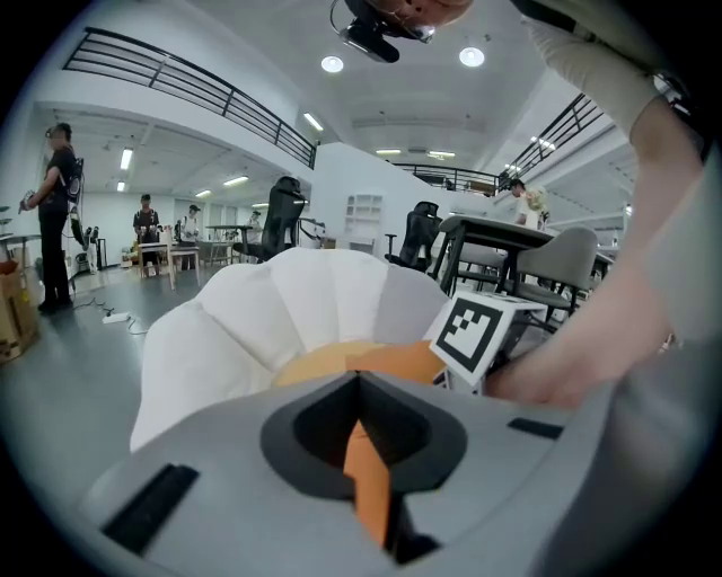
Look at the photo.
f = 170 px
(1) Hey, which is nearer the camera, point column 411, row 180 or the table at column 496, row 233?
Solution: That would be the table at column 496, row 233.
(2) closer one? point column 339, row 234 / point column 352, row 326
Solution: Point column 352, row 326 is nearer the lens.
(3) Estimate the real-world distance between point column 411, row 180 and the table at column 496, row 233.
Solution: The distance is about 393.6 centimetres.
